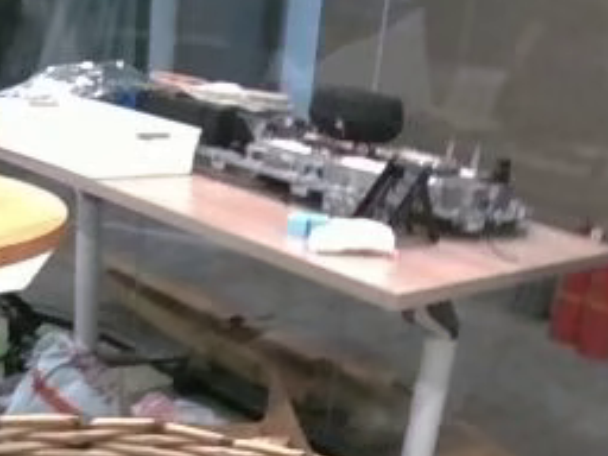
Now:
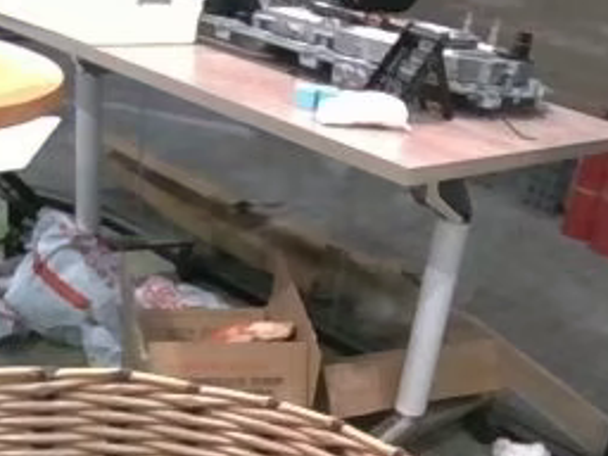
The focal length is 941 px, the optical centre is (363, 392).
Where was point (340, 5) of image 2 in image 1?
[329, 137]
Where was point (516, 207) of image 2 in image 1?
[503, 315]
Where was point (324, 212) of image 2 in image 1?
[316, 325]
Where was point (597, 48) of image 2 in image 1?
[574, 170]
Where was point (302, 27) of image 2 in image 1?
[293, 158]
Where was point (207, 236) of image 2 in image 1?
[203, 349]
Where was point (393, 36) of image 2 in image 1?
[379, 166]
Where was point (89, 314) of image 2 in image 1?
hidden
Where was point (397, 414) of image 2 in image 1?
out of view
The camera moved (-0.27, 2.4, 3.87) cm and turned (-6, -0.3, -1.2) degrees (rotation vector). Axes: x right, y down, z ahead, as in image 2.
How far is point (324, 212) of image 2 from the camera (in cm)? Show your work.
In image 1: (316, 325)
Lens distortion: small
Corrected for the turn = (316, 325) rotated by (6, 0.3, 1.2) degrees = (323, 224)
Disparity in y = 224 - 212 = 12 px
Pixels from centre = 224 - 392 = -168 px
Depth = (focal length * move down - pixels from centre * move ahead) / disparity = (941 * 2.4 - (-168) * 3.87) / 12 = (2258.4 - (-650.16)) / 12 = 2908.56 / 12 = 242.4 cm
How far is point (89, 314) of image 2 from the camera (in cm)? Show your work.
In image 1: hidden, so can't triangulate
Depth by eye ≈ 200.1 cm
